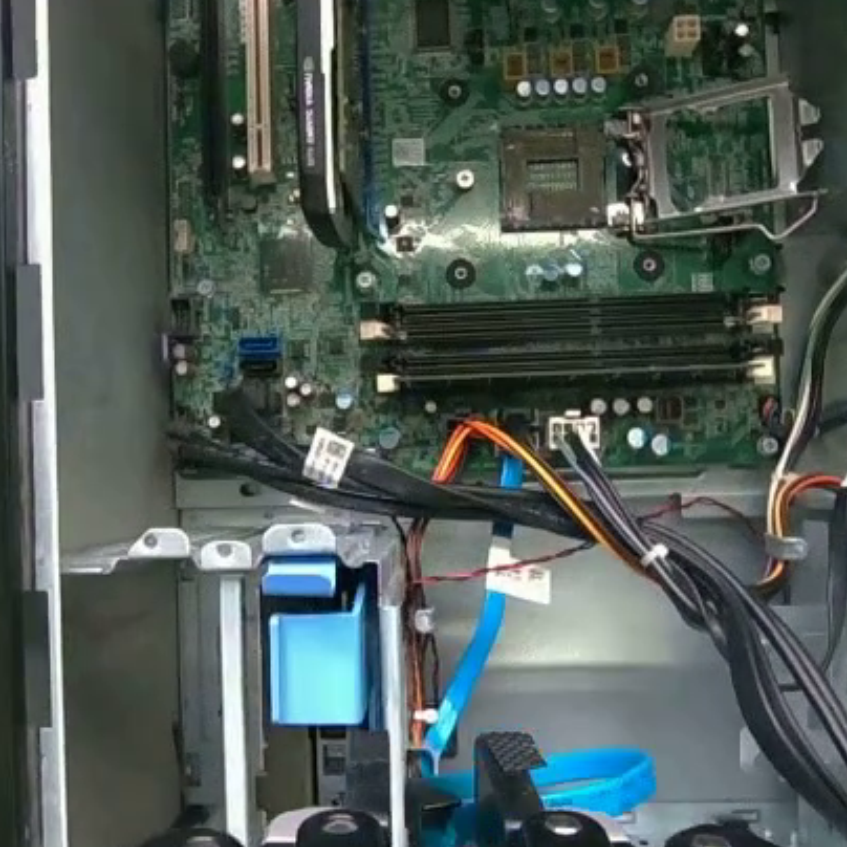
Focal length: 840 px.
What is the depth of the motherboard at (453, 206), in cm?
33.2
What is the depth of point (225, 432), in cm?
33.2
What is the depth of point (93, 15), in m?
0.27
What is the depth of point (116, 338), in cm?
29.0
